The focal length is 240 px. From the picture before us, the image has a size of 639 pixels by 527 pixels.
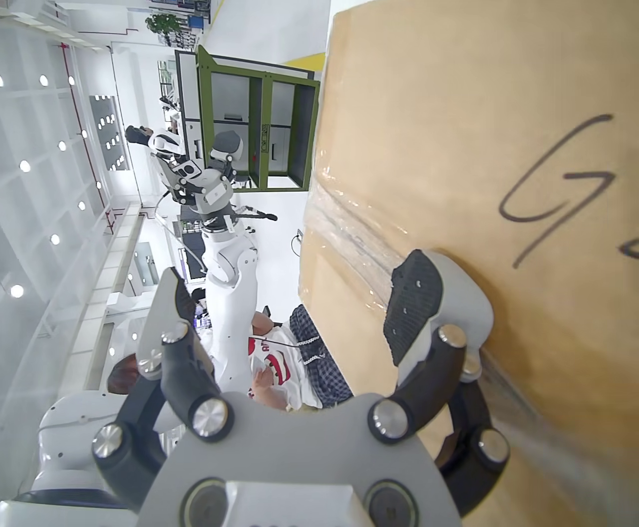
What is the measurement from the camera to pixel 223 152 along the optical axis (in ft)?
1.253

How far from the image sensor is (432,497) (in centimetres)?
4.4

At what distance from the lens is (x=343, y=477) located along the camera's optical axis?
0.048 metres

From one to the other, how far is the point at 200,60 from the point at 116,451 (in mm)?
1496

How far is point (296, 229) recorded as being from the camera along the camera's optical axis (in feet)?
7.356

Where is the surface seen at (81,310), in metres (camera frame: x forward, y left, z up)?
(4.501, 4.443, -1.063)

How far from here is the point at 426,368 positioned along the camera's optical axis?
0.066 meters

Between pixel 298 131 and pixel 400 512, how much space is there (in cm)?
173.9

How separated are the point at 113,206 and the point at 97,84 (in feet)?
8.592

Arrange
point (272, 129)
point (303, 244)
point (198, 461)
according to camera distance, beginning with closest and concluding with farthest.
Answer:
point (198, 461) → point (303, 244) → point (272, 129)

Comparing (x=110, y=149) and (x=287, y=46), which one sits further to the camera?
(x=110, y=149)

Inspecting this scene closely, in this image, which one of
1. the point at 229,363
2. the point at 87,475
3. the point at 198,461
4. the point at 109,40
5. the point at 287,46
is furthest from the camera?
the point at 109,40

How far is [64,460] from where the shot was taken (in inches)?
11.49

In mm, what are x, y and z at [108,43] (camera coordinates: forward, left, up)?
(4400, 4064, 4351)

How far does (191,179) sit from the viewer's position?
360 mm

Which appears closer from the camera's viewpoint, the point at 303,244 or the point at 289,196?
the point at 303,244

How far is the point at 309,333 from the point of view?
36.16 inches

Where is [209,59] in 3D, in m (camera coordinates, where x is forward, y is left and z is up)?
(1.108, 0.480, 0.953)

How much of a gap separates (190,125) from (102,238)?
556.0cm

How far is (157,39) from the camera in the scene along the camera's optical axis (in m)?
4.462

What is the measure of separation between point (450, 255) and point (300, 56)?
216.6cm

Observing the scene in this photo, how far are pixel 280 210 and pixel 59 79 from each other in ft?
19.471

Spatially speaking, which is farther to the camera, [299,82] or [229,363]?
[299,82]
